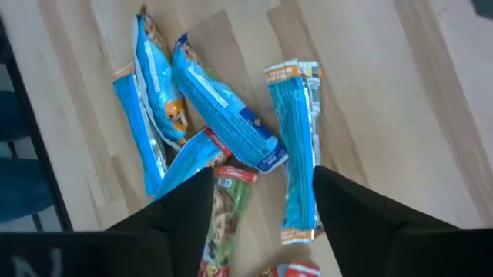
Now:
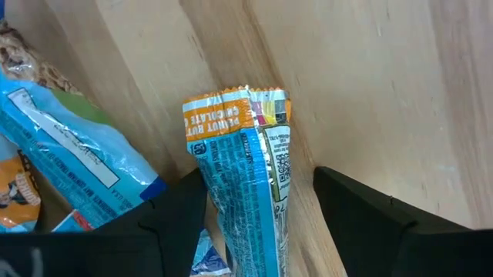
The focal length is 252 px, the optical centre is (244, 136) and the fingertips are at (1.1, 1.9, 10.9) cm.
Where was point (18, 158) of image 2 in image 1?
[182, 101]
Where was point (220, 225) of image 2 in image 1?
[279, 129]
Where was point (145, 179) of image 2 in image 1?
[241, 105]
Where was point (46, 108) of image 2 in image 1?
[200, 73]
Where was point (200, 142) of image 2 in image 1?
[273, 83]
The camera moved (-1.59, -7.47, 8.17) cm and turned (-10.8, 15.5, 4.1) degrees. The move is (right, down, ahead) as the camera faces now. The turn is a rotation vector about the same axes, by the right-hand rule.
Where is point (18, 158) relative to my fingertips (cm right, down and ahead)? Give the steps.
In image 1: (182, 101)
Lens distortion: small
Without the rotation = (182, 101) rotated by (10.8, -15.5, -4.1) degrees = (92, 51)
Disparity in y = 51 - 158 = -107 px
Pixels from centre = 51 - 136 = -85 px
Depth = (focal length * move down - pixels from centre * move ahead) / disparity = (252 * (-7.47) - (-85) * 8.17) / (-107) = (-1882.44 - (-694.45)) / (-107) = -1187.99 / (-107) = 11.1 cm
Right of the camera = (x - centre x) * depth / focal length = (18 - 244) * 11.1 / 252 = -10.0 cm
Down from the camera = (y - centre y) * depth / focal length = (158 - 136) * 11.1 / 252 = 1.0 cm
Offset = (right, down, depth) - fingertips = (-10.0, 1.0, 11.1) - (1.1, 1.9, 10.9) = (-11.1, -0.9, 0.2) cm
Between the fingers? no
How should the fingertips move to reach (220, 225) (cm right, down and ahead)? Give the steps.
In image 1: (279, 129)
Lens distortion: small
Without the rotation = (279, 129) rotated by (10.8, -15.5, -4.1) degrees = (208, 80)
Disparity in y = 80 - 225 = -145 px
Pixels from centre = 80 - 136 = -56 px
Depth = (focal length * move down - pixels from centre * move ahead) / disparity = (252 * (-7.47) - (-56) * 8.17) / (-145) = (-1882.44 - (-457.52)) / (-145) = -1424.92 / (-145) = 9.8 cm
Right of the camera = (x - centre x) * depth / focal length = (220 - 244) * 9.8 / 252 = -0.9 cm
Down from the camera = (y - centre y) * depth / focal length = (225 - 136) * 9.8 / 252 = 3.5 cm
Offset = (right, down, depth) - fingertips = (-0.9, 3.5, 9.8) - (1.1, 1.9, 10.9) = (-2.0, 1.6, -1.1) cm
Between the fingers? maybe
